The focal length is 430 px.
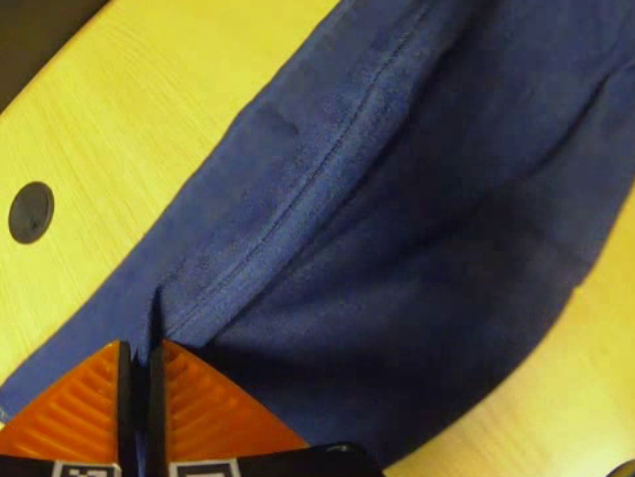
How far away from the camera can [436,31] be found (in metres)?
0.17

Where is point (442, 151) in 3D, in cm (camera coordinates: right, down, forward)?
(5.4, -3.7, 16.9)

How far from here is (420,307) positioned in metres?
0.16

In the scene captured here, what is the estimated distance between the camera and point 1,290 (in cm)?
22.3

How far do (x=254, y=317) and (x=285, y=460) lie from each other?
88mm

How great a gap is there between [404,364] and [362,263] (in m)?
0.05

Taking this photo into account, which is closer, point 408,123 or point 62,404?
point 62,404

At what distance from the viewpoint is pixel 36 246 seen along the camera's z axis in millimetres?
224

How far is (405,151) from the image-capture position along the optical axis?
0.558ft

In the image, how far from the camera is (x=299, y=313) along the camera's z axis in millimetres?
162

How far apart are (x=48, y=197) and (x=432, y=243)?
22.9 centimetres

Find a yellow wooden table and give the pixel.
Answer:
(145, 74)

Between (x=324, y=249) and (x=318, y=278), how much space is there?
0.01 metres

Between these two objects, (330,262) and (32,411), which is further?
(330,262)

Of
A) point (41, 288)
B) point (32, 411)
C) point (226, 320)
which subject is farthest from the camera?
point (41, 288)

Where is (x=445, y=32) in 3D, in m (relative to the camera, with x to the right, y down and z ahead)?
(0.068, -0.099, 0.170)

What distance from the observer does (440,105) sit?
0.561 feet

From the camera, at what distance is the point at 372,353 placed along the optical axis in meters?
0.16
